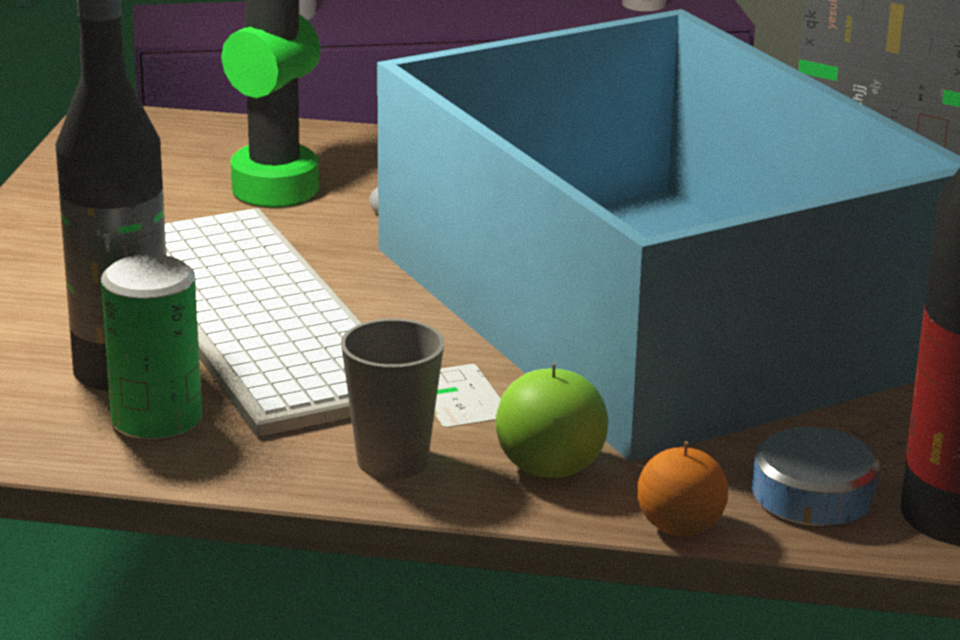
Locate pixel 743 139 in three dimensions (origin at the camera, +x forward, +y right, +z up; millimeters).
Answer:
(1863, 225, 154)

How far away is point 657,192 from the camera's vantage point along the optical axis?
198.1 centimetres

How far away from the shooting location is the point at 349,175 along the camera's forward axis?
2.011m

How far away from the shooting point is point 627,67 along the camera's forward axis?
1.907 metres

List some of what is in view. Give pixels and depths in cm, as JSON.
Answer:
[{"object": "bottle", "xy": [104, 184], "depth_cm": 156.3}, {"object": "card", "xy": [465, 397], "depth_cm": 163.8}]

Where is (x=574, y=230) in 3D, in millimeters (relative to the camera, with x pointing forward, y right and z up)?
(1560, 68, 64)

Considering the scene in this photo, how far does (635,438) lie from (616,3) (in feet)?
4.892

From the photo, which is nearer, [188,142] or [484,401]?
[484,401]

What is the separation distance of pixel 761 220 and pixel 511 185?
0.205 m

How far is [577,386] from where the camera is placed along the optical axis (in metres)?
1.512

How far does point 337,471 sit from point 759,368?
31.5 centimetres

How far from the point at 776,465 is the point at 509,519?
18.6 centimetres

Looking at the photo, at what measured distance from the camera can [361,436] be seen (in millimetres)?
1523

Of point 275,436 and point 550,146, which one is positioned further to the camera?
point 550,146

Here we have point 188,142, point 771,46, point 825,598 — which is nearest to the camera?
point 825,598

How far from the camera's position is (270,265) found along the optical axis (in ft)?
5.905

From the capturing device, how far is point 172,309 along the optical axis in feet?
5.016

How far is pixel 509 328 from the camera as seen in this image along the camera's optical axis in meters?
1.683
